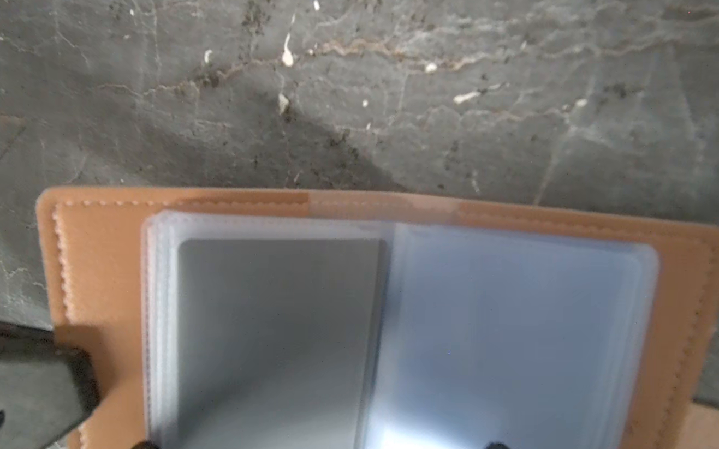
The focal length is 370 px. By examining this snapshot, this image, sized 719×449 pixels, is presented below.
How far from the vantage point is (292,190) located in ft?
0.382

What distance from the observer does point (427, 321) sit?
4.06 inches

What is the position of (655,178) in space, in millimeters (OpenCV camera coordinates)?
(69, -10, 95)

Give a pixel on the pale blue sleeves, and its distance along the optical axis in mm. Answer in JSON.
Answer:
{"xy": [519, 348], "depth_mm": 99}

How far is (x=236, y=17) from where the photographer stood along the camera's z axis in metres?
0.114

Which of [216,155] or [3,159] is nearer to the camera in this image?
[216,155]

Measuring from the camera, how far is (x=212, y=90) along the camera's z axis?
11.9 cm

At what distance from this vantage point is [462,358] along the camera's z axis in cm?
10.2

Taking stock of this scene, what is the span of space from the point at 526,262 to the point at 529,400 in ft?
0.115

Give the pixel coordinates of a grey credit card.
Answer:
[276,376]

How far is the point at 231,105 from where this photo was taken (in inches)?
4.65

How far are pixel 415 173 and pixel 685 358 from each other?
0.257 feet

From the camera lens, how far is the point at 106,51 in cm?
12.7

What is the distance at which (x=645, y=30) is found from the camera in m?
0.092

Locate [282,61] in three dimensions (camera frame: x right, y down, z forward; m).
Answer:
(-0.024, -0.046, 0.112)

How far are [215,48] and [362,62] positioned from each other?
0.160 feet

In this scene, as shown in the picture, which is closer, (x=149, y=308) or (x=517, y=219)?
(x=149, y=308)

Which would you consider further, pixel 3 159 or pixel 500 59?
pixel 3 159

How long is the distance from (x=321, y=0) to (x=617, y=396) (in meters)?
0.126
